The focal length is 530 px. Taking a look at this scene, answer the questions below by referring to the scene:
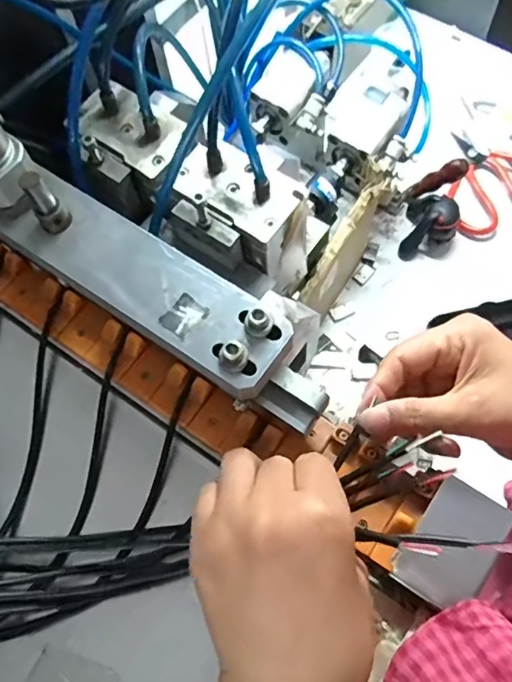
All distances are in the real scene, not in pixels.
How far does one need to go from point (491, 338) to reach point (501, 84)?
1.379 ft

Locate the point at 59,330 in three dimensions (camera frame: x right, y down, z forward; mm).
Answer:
(-123, -5, 342)

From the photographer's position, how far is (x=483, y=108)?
55.8 cm

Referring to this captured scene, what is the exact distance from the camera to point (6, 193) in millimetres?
263

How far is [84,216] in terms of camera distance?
0.27m

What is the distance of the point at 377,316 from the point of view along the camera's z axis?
0.47 meters

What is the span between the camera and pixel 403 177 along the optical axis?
0.63 meters

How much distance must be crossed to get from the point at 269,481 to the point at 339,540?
0.04m

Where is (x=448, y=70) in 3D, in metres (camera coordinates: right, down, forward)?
(0.204, -0.282, 0.577)

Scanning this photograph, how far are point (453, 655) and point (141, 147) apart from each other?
0.990ft

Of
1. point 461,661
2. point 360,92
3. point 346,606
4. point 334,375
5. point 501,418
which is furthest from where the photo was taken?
point 360,92

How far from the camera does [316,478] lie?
215 millimetres

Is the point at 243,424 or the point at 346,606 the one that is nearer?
the point at 346,606

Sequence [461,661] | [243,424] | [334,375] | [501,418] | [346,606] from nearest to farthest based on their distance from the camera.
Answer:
[346,606]
[461,661]
[501,418]
[243,424]
[334,375]

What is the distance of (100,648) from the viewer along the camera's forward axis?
269 millimetres

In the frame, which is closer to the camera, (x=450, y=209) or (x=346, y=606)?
(x=346, y=606)

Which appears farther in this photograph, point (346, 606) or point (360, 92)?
point (360, 92)

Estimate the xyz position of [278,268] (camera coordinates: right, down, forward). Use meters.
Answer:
(0.014, -0.042, 0.320)

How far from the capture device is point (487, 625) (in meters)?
0.21

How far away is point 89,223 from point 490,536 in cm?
25.6

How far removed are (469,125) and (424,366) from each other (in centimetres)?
38.2

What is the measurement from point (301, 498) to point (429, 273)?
0.34 meters

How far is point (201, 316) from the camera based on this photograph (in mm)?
245
